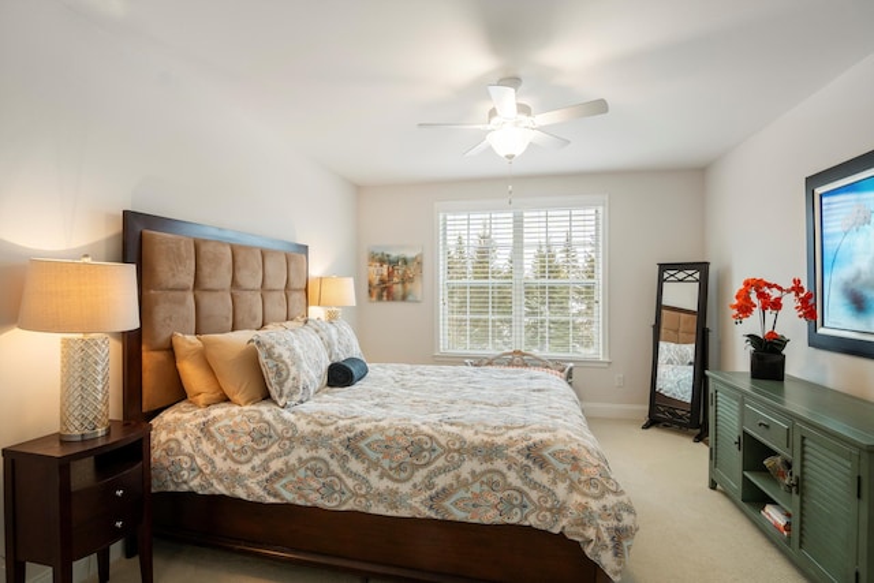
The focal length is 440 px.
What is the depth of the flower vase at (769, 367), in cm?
275.8
